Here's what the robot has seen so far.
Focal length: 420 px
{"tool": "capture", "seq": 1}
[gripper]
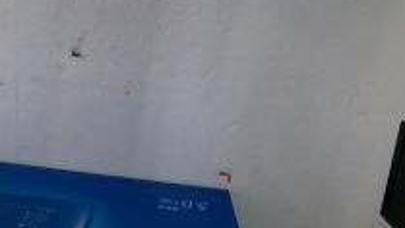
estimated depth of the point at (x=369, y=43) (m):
0.286
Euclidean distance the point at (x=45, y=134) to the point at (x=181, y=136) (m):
0.095
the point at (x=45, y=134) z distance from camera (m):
0.284
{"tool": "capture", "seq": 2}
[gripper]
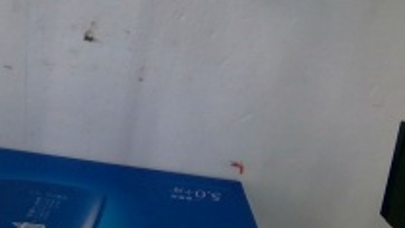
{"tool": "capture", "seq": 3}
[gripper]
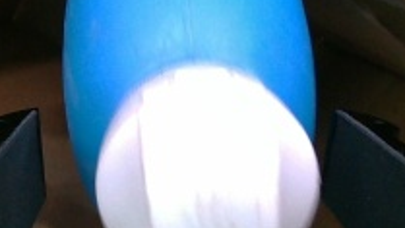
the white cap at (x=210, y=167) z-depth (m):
0.045
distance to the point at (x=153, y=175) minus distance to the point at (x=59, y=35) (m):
-0.188
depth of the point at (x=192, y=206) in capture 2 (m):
0.255
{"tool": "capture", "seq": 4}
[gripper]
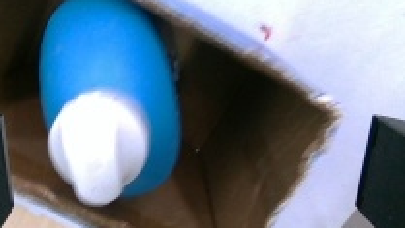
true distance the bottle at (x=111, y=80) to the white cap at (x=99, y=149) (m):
0.029
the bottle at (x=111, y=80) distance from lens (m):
0.145
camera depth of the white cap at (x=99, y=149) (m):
0.127
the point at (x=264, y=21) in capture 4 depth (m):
0.317
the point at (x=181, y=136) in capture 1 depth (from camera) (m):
0.293
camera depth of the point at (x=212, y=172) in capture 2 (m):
0.300
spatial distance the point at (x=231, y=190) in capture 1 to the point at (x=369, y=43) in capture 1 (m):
0.134
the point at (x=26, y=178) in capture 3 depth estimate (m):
0.083
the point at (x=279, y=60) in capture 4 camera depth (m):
0.327
